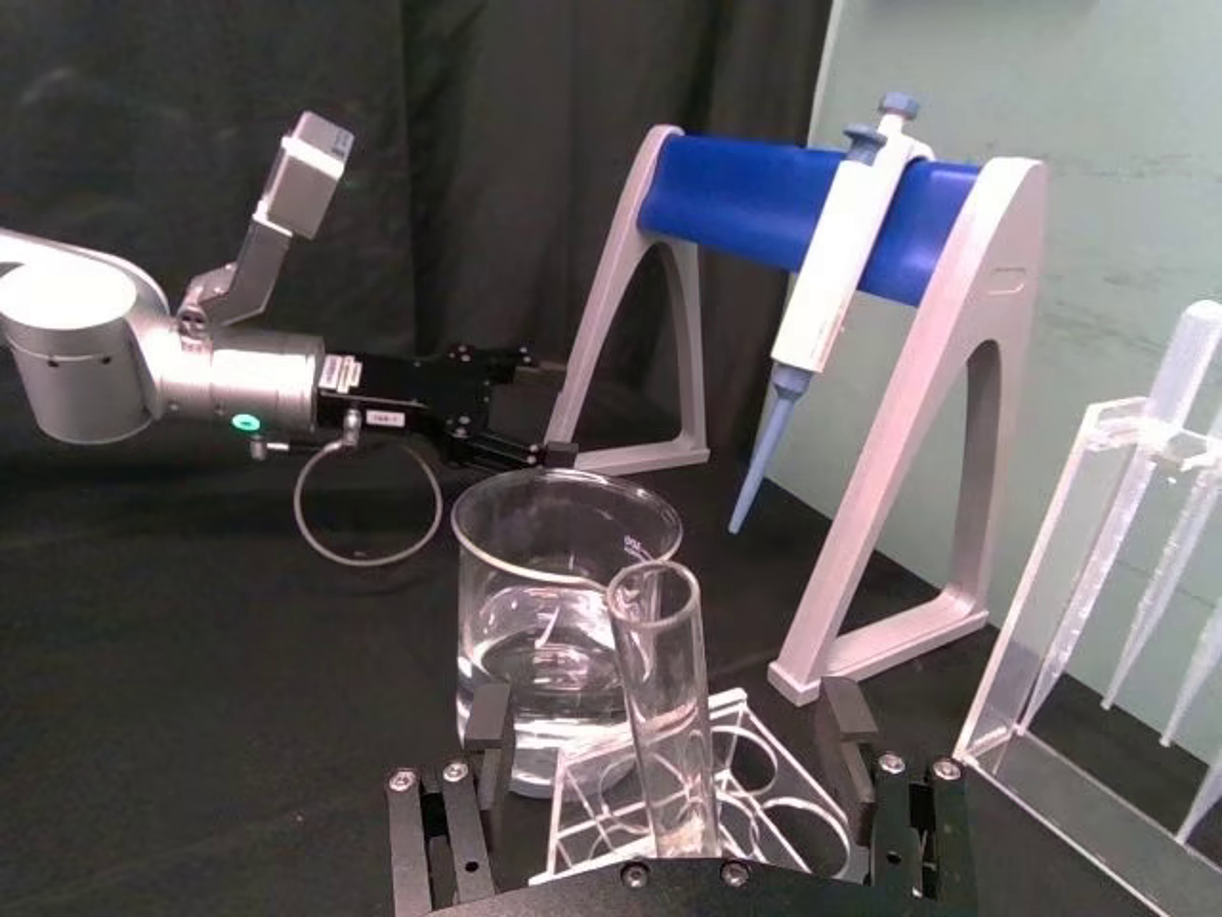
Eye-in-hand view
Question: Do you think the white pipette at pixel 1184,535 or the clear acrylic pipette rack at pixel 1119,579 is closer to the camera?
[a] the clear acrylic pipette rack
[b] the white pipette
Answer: b

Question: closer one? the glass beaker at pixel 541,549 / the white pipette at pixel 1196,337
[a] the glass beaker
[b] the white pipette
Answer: b

